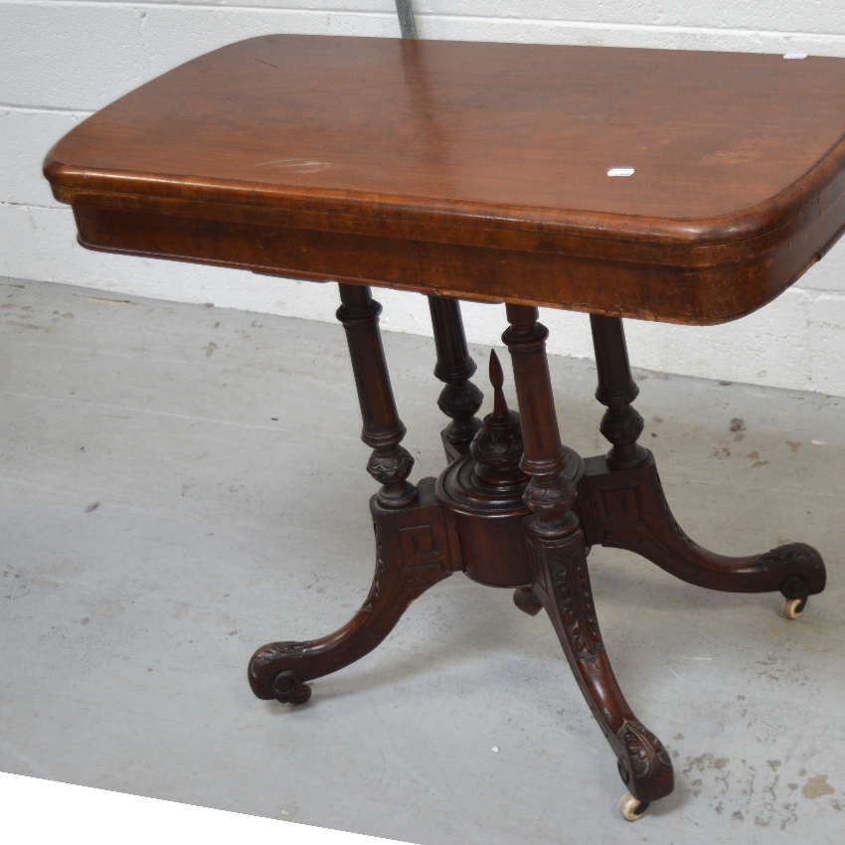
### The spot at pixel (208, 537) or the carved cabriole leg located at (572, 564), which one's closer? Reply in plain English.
The carved cabriole leg located at (572, 564) and the spot at pixel (208, 537) differ in depth, and the closer of them is the carved cabriole leg located at (572, 564).

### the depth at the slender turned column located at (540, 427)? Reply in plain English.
The slender turned column located at (540, 427) is at a depth of 2.27 m.

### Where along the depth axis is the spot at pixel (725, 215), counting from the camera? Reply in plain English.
The camera sees the spot at pixel (725, 215) at a depth of 1.90 m.

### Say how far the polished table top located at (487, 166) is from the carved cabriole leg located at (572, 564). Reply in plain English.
Measured point to point, the polished table top located at (487, 166) and the carved cabriole leg located at (572, 564) are 0.53 m apart.

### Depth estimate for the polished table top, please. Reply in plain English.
The distance from the camera to the polished table top comes out to 2.08 m.

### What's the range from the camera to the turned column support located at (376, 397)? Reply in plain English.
The image puts the turned column support located at (376, 397) at a depth of 2.38 m.

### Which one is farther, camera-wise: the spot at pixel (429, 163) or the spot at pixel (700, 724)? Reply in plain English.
For the spot at pixel (429, 163) versus the spot at pixel (700, 724), the deeper object is the spot at pixel (700, 724).

